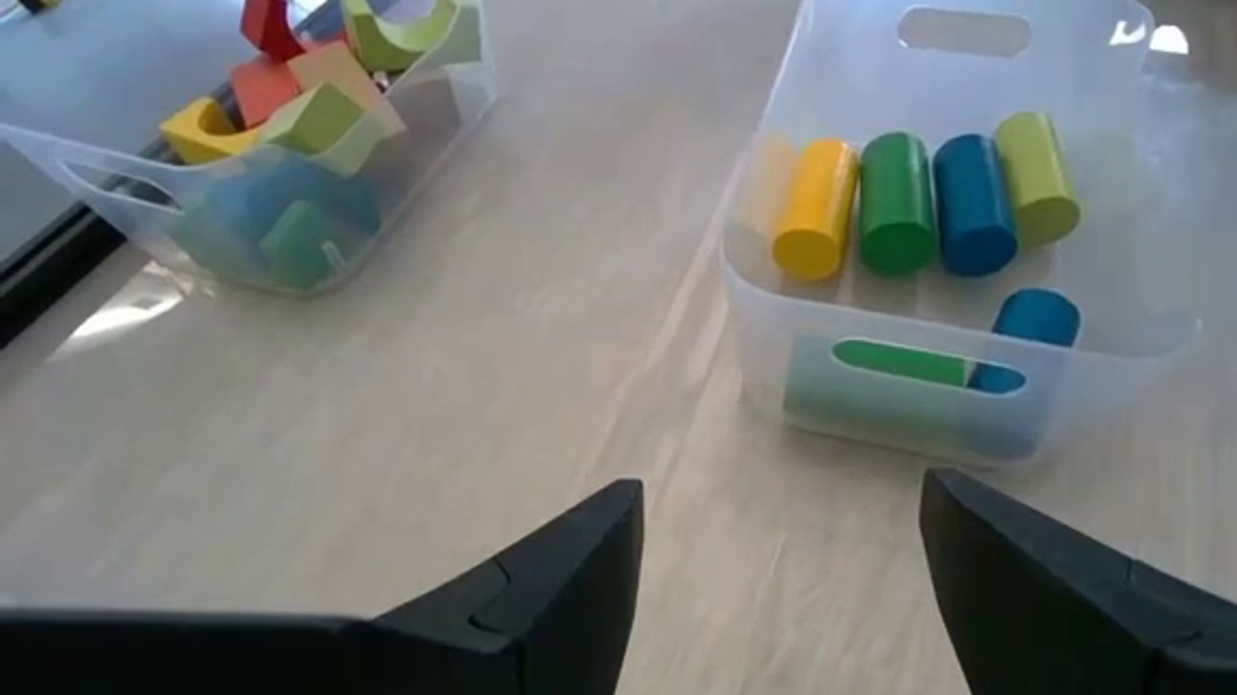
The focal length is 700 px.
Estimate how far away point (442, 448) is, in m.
0.271
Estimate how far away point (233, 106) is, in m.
0.353
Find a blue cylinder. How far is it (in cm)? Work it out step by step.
Position in the image: (969, 175)
Opposite edges: (939, 208), (1007, 202)
Size in the image = √((1007 - 939)² + (208 - 202)²) = 68 px
Real size ≈ 2.7 cm
Depth = focal length · real size / size in the image = 700 · 2.7 / 68 = 27.8 cm
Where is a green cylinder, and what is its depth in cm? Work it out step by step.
Position in the image: (896, 186)
Opposite edges: (862, 205), (933, 201)
Size in the image = √((933 - 862)² + (205 - 201)²) = 71 px
Real size ≈ 2.9 cm
Depth = focal length · real size / size in the image = 700 · 2.9 / 71 = 28.6 cm
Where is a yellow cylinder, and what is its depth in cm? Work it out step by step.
Position in the image: (809, 231)
Opposite edges: (785, 201), (848, 217)
Size in the image = √((848 - 785)² + (217 - 201)²) = 65 px
Real size ≈ 2.7 cm
Depth = focal length · real size / size in the image = 700 · 2.7 / 65 = 29.1 cm
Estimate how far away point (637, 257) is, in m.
0.324
